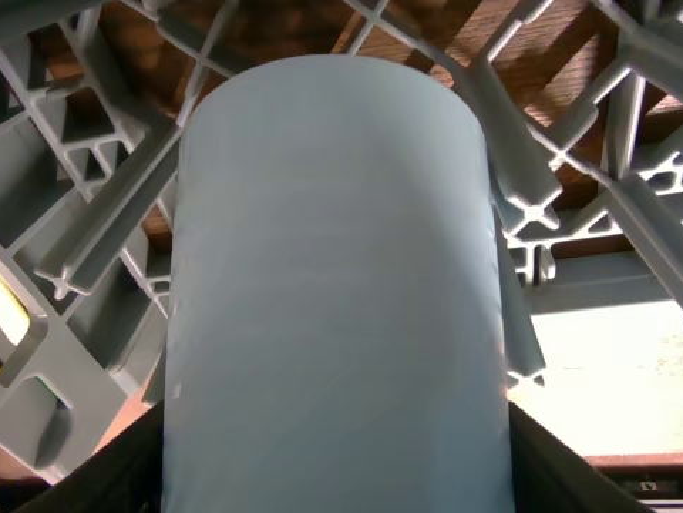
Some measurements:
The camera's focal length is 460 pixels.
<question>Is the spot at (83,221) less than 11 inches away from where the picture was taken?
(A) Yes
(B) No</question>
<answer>A</answer>
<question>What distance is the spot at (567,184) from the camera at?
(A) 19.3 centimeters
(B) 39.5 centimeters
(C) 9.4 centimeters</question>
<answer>A</answer>
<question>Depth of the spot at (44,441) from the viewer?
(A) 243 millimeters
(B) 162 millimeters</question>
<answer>B</answer>
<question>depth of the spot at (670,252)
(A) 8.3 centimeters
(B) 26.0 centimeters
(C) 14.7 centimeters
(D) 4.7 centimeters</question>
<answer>C</answer>
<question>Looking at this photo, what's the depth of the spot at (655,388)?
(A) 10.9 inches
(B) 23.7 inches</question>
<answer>A</answer>
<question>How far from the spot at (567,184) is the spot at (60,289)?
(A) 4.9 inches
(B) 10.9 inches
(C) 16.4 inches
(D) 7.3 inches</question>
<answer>D</answer>
